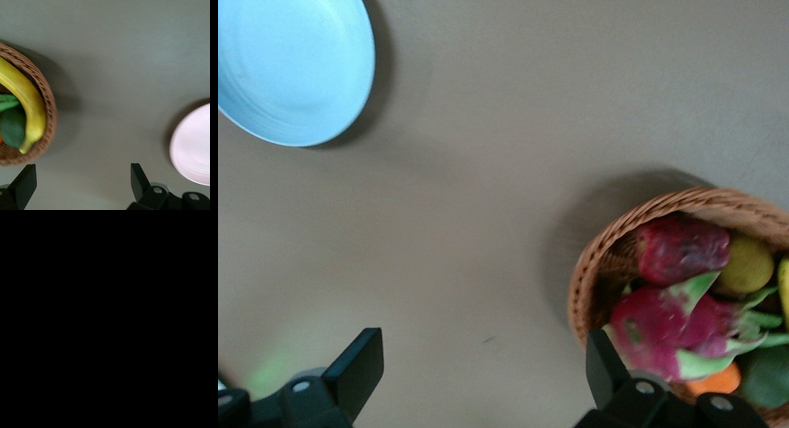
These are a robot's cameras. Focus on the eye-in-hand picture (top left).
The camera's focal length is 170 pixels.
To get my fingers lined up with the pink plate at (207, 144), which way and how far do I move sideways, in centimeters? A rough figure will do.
25 cm right
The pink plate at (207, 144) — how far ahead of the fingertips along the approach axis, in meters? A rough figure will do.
0.19 m
